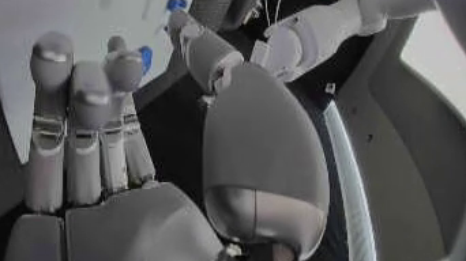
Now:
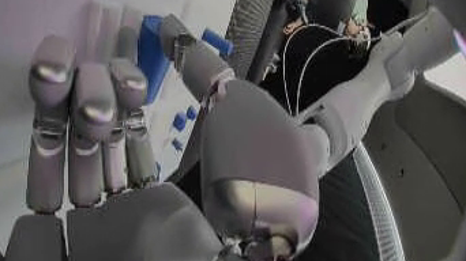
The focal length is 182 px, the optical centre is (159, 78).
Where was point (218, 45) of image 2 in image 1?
out of view
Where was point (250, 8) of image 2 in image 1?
out of view
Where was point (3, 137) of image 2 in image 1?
out of view
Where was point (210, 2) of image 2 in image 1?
out of view
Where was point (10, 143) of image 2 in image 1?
out of view
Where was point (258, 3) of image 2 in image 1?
out of view
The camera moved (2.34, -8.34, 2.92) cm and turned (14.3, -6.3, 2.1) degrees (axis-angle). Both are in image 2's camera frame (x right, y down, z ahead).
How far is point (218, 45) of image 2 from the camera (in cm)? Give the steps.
Same point in image 1: out of view, so can't triangulate
Depth: about 22.7 cm
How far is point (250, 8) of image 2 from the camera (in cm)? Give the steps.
Same point in image 1: out of view, so can't triangulate
Depth: about 39.3 cm
